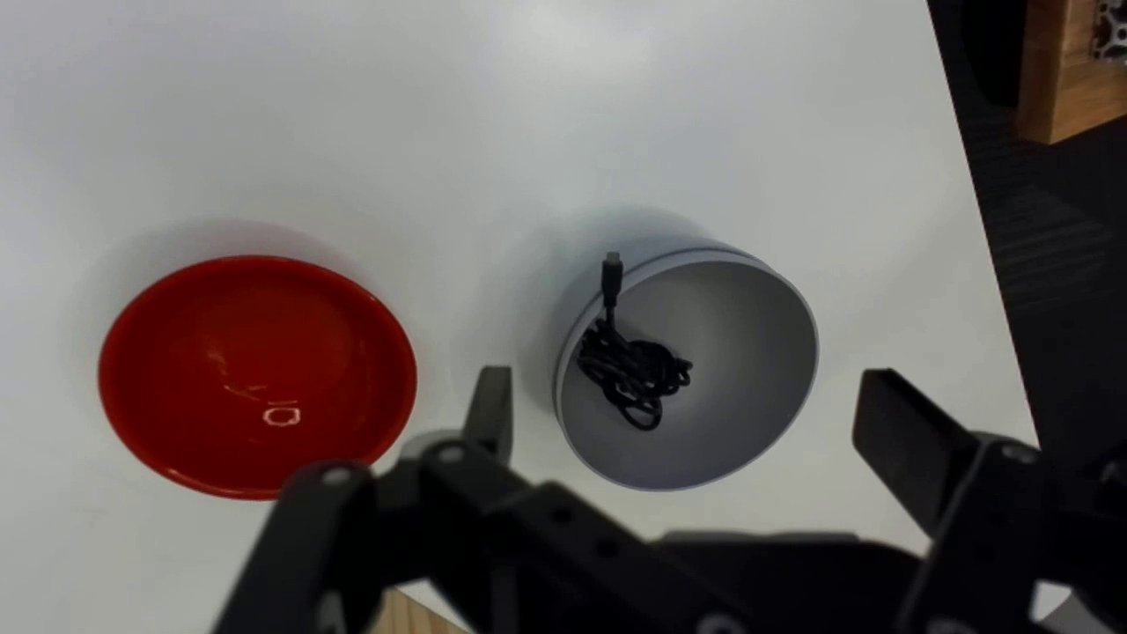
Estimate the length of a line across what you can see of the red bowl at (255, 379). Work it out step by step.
Physical size ≈ 16.5 cm
Edge pixels: (112, 425), (398, 322)
Size in the image = √((398 - 112)² + (425 - 322)²) = 304 px
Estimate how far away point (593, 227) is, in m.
0.428
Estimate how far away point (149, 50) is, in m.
0.323
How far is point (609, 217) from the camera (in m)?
0.428
